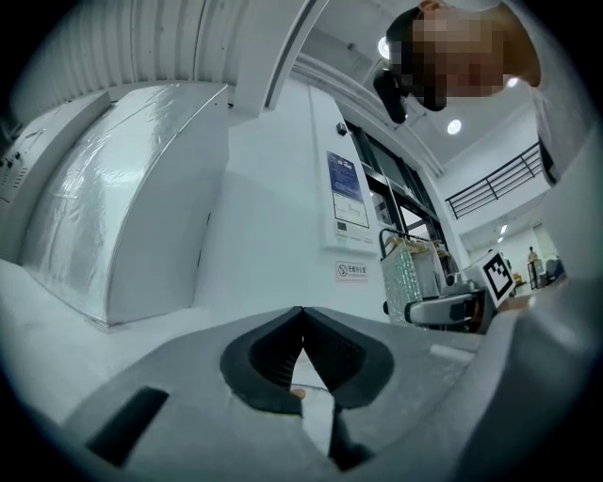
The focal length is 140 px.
From the camera, how far is the surface at 252,114?
A: 575 mm B: 1427 mm C: 905 mm
=> C
The surface at 391,150 or the surface at 322,160: which one is nearer the camera?
A: the surface at 322,160 B: the surface at 391,150
=> A
distance from camera to the surface at 286,184?
A: 808 mm B: 1591 mm
=> A
distance from camera to the surface at 281,298?
A: 576 mm B: 824 mm
=> A
Distance of the surface at 252,114 relative to the surface at 281,298?
A: 344 mm B: 2675 mm C: 681 mm D: 1350 mm
=> D
